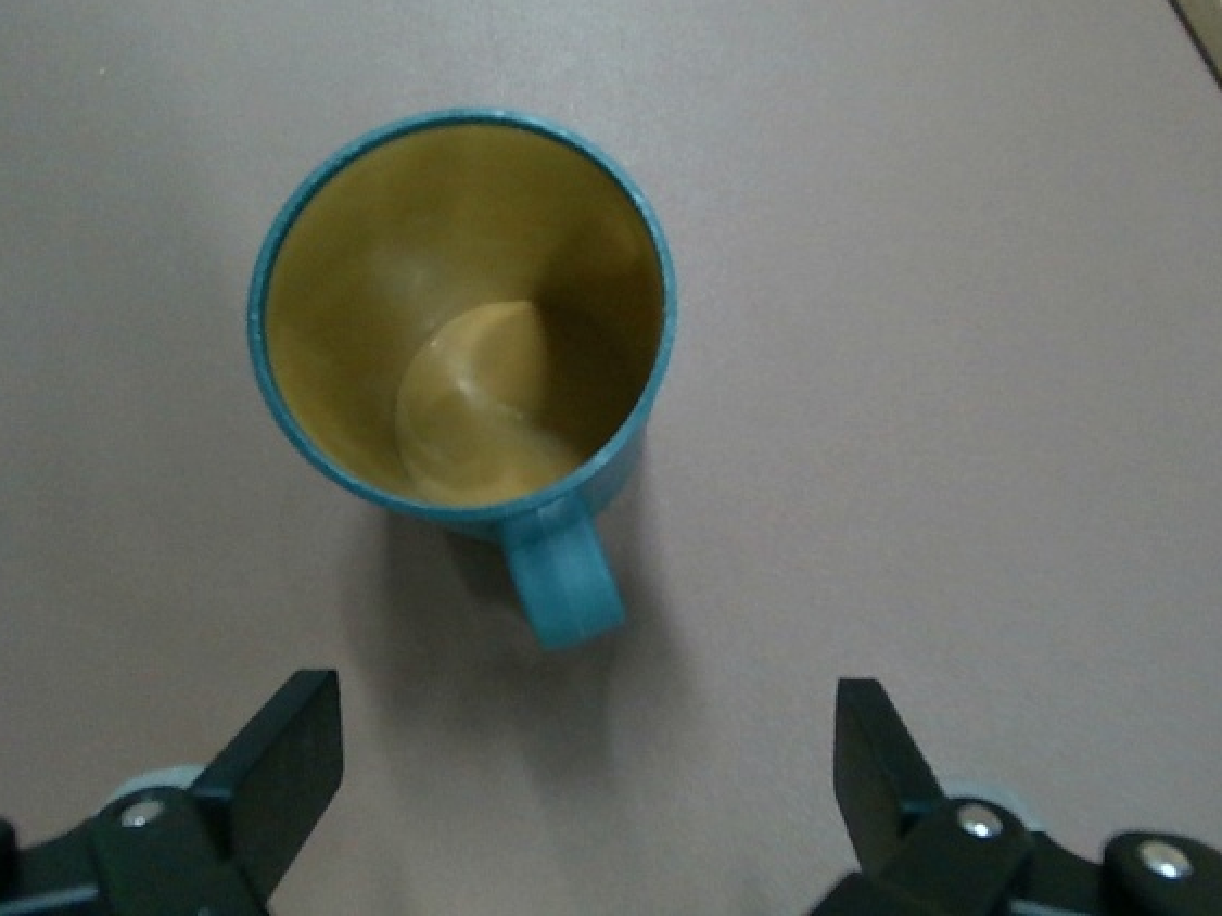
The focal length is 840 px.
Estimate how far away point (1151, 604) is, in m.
0.245
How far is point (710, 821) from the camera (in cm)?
22.6
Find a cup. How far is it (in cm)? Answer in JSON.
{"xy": [465, 281], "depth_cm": 23.5}
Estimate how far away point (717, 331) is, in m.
0.262
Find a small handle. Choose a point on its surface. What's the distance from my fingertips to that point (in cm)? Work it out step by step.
Where the fingertips would meet: pixel (589, 722), depth ≈ 16.4 cm
Small handle: pixel (561, 574), depth ≈ 15.6 cm
Ahead = object depth − fingertip depth = 15.6 − 16.4 = -0.8 cm
Right of the fingertips ≈ -0.5 cm
Down from the fingertips ≈ -3.1 cm
Distance = √(ahead² + right² + down²) = √((-0.8)² + (-0.5)² + (-3.1)²) = 3.2 cm
